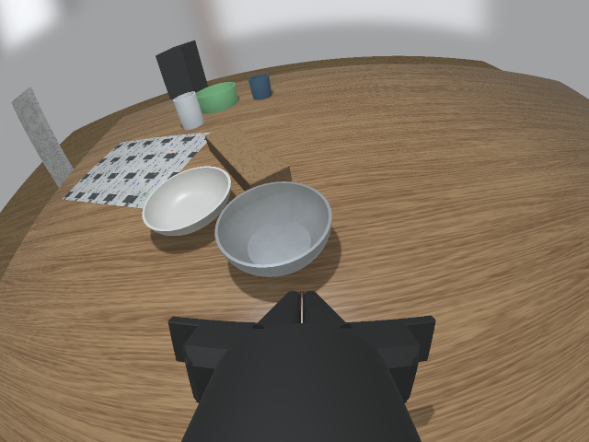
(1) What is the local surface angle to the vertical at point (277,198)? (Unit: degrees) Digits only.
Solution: 24
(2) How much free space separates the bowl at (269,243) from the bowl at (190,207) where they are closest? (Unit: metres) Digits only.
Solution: 0.016
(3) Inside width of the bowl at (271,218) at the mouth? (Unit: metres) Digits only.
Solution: 0.097
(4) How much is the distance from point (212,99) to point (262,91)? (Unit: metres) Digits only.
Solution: 0.112
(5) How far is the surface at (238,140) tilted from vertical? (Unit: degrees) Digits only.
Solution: 90
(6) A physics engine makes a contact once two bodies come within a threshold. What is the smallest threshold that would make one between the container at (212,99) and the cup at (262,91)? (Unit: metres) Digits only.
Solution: 0.033
